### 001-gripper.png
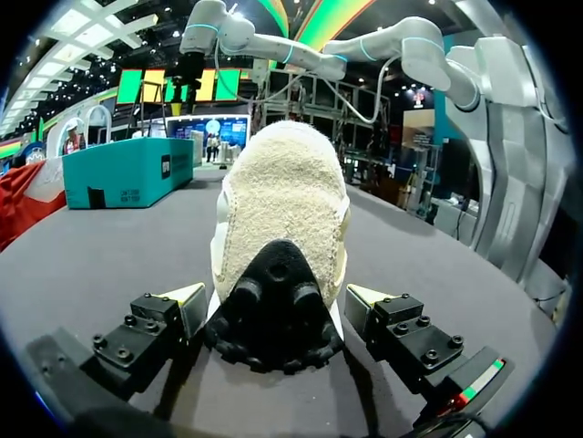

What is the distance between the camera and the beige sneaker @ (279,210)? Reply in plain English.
The camera is separated from the beige sneaker @ (279,210) by 6.9 cm.
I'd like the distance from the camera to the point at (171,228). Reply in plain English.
Measured from the camera, the point at (171,228) is 24.6 cm away.
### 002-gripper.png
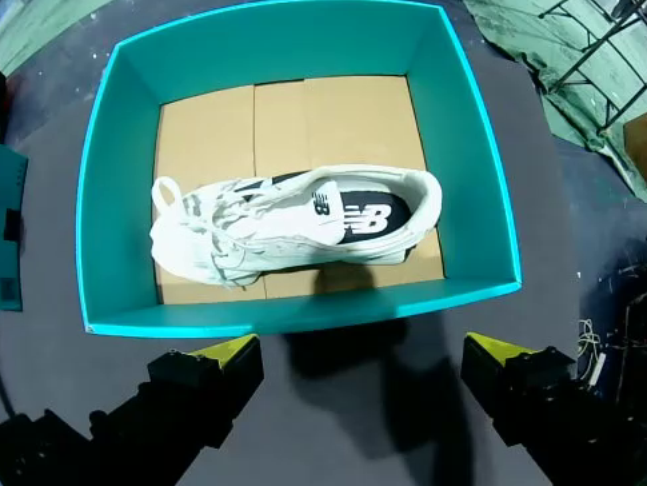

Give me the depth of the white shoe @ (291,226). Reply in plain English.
The white shoe @ (291,226) lies at roughly 23.1 cm from the camera.
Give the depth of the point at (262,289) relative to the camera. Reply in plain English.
From where the picture was taken, the point at (262,289) is about 30.9 cm away.
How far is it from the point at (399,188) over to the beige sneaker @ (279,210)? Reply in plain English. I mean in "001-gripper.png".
The actual distance between the point at (399,188) and the beige sneaker @ (279,210) is close to 358.1 cm.
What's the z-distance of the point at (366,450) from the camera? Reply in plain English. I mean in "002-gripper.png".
The point at (366,450) is at a depth of 29.7 cm.
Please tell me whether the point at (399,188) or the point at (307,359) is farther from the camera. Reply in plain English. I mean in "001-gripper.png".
As for the point at (399,188) and the point at (307,359), the farther away is the point at (399,188).
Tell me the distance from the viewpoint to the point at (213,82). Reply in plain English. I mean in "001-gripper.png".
The point at (213,82) lies at roughly 455.3 cm from the camera.
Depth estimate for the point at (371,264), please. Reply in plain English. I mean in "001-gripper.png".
Seen from the camera, the point at (371,264) lies at a depth of 20.4 cm.
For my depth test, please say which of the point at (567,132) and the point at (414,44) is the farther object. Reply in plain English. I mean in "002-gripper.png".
Comparing the point at (414,44) and the point at (567,132), the more distant object is the point at (567,132).
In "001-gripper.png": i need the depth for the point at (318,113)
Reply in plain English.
The distance from the camera to the point at (318,113) is 212.1 cm.
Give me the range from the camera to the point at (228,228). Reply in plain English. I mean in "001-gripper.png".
The camera is separated from the point at (228,228) by 7.1 cm.
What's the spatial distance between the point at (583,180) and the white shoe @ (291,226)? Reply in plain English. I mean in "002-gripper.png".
As the crow flies, the point at (583,180) to the white shoe @ (291,226) is 192.0 cm.
